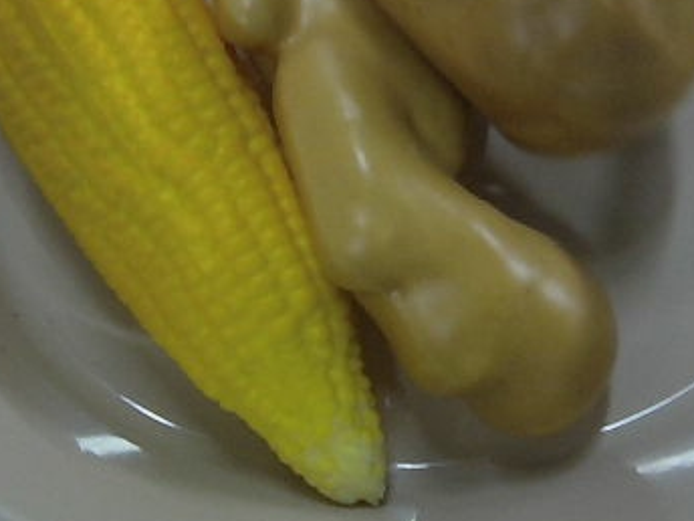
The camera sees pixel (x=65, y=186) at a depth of 0.18 m.
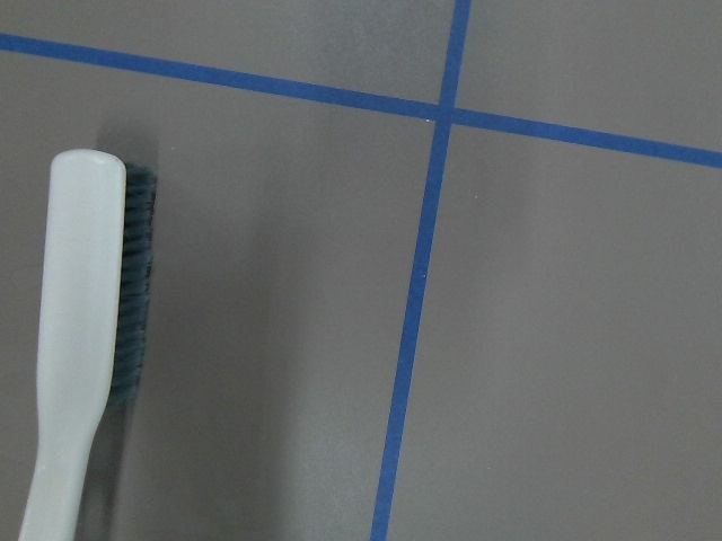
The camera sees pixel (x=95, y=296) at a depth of 0.27 m.
